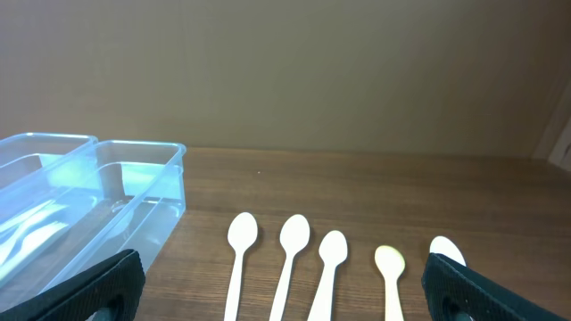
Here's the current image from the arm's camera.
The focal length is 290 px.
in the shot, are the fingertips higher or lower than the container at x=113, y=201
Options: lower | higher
lower
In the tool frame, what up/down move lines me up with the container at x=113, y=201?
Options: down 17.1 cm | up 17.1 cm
down 17.1 cm
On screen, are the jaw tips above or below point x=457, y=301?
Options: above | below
above
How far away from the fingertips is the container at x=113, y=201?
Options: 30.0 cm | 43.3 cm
43.3 cm
